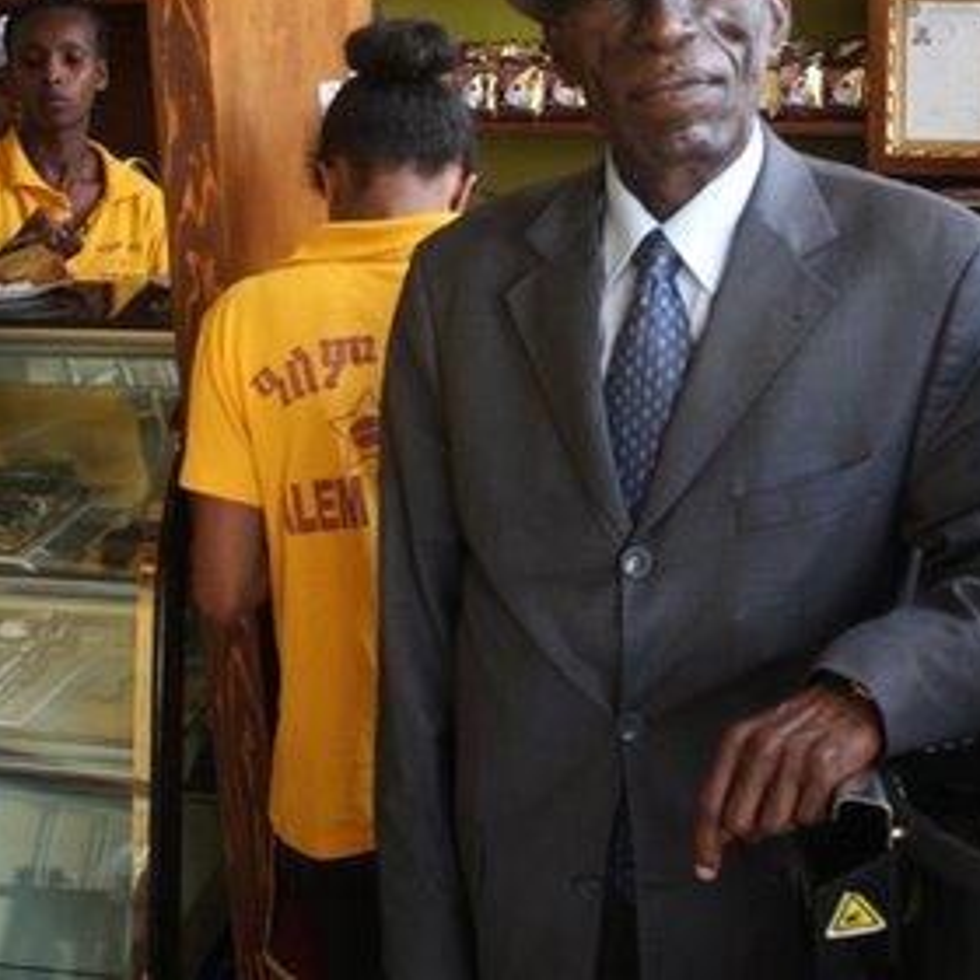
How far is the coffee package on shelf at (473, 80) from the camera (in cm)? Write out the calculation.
Edge pixels: (480, 45), (476, 115)
Actual size ≈ 15.7 cm
Size in the image = √((480 − 476)² + (115 − 45)²) = 70 px
Focal length ≈ 1730 px
Depth = focal length × actual size ÷ size in the image = 1730 × 15.7 ÷ 70 = 388.0 cm
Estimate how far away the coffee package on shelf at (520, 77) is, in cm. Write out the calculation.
Edge pixels: (523, 45), (523, 116)
Actual size ≈ 15.8 cm
Size in the image = 116 − 45 = 71 px
Depth = focal length × actual size ÷ size in the image = 1730 × 15.8 ÷ 71 = 385.0 cm
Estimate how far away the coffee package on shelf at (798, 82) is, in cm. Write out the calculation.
Edge pixels: (798, 41), (799, 113)
Actual size ≈ 15.5 cm
Size in the image = √((799 − 798)² + (113 − 41)²) = 72 px
Depth = focal length × actual size ÷ size in the image = 1730 × 15.5 ÷ 72 = 372.4 cm
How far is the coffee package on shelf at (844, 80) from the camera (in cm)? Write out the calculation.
Edge pixels: (847, 39), (847, 113)
Actual size ≈ 16.0 cm
Size in the image = 113 − 39 = 74 px
Depth = focal length × actual size ÷ size in the image = 1730 × 16.0 ÷ 74 = 374.1 cm
